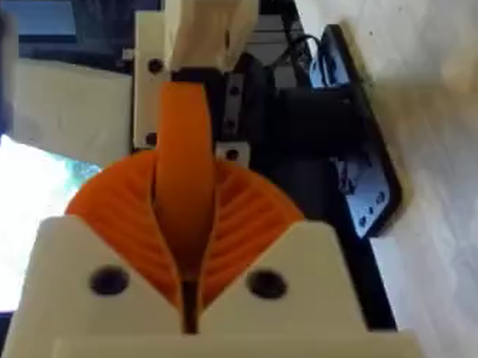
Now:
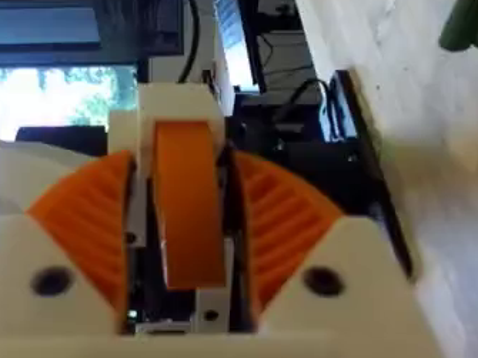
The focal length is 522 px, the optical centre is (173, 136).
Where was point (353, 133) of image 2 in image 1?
[345, 80]
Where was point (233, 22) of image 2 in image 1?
hidden
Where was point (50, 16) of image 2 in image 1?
[23, 9]
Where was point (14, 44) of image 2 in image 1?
out of view
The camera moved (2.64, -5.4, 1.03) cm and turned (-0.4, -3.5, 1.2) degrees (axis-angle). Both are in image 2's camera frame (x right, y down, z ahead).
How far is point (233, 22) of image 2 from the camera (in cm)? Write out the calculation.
Same point in image 1: hidden, so can't triangulate
Depth ≈ 124.1 cm
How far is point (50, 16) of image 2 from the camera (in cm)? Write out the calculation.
Same point in image 1: (23, 9)
Lens distortion: small
Without the rotation = (23, 9) rotated by (0.4, 3.5, -1.2) degrees = (54, 10)
Parallax in y = 10 − 16 = -6 px, too small to triangulate
Depth ≈ 429.3 cm
